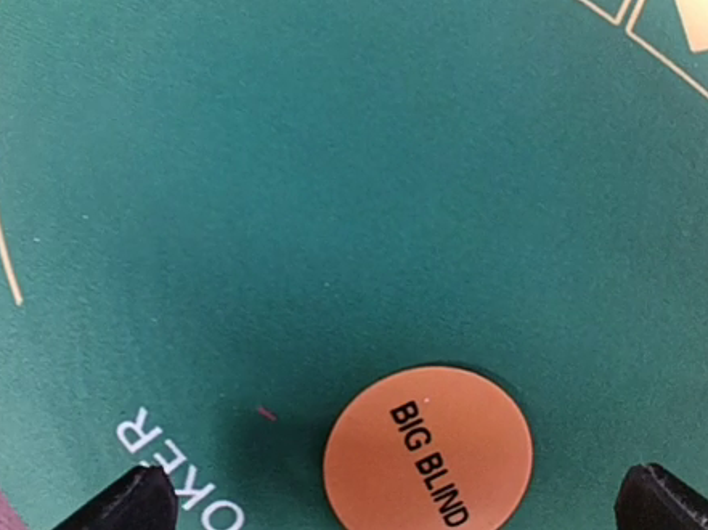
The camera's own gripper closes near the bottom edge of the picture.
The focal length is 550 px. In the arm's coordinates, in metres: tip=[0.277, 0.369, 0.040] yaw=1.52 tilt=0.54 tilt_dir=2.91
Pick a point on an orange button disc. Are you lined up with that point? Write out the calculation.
Orange button disc: pixel (429, 461)
Spot straight below the gripper: (385, 469)
Gap right in the picture ≈ 0.010 m
Gap up in the picture ≈ 0.002 m
Picture right, in the arm's axes = (cos(yaw), sin(yaw)) = (cos(1.52), sin(1.52)) = (0.051, 0.999)
Picture up, in the arm's axes = (-sin(yaw), cos(yaw)) = (-0.999, 0.051)
Move = gap right · picture right + gap up · picture up = 0.010 · (0.051, 0.999) + 0.002 · (-0.999, 0.051) = (-0.001, 0.010) m
Target = tip + move = (0.277, 0.369) + (-0.001, 0.010) = (0.276, 0.379) m
Length of the move = √((-0.001)² + 0.010²) = 0.010 m
Lined up (within 0.02 m)? 0.010 < 0.02, so yes
